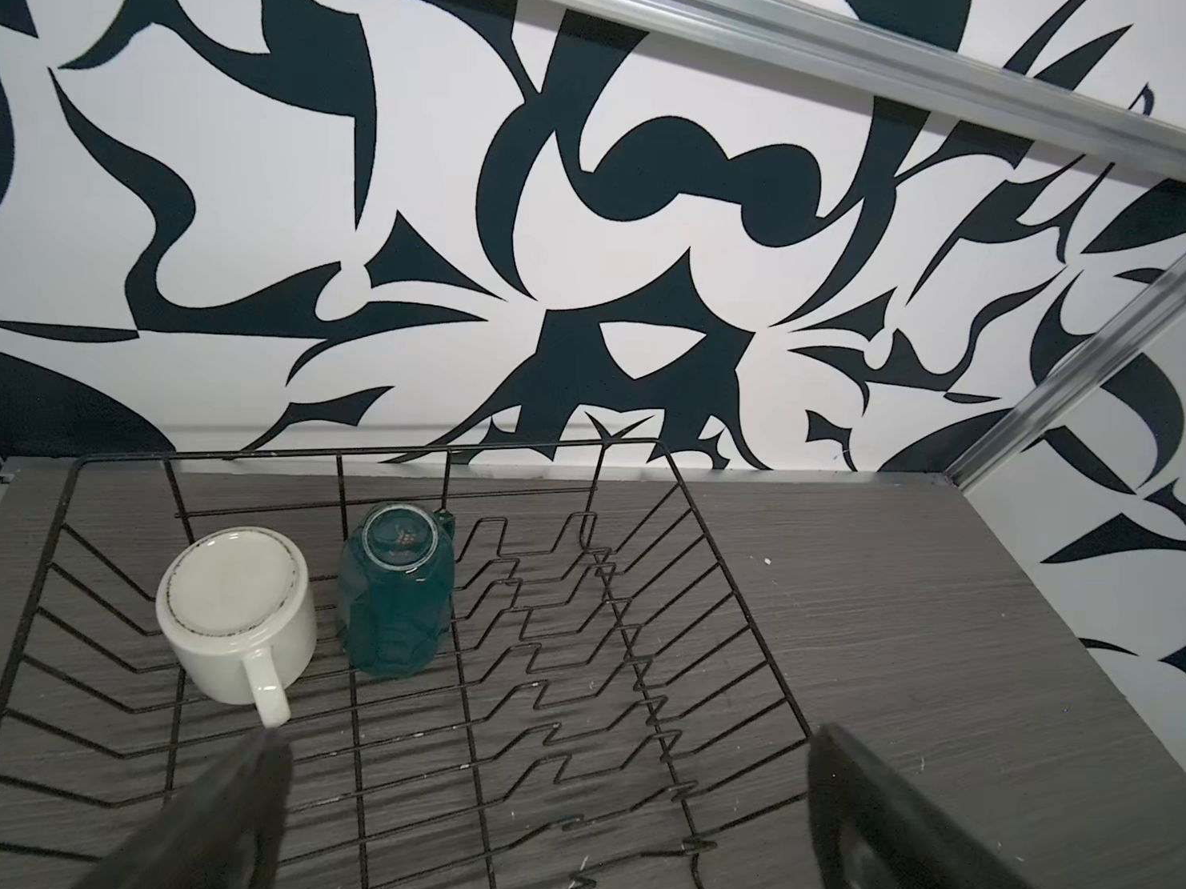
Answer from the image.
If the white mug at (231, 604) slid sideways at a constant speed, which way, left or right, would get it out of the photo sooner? left
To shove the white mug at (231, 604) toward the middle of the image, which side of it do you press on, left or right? left
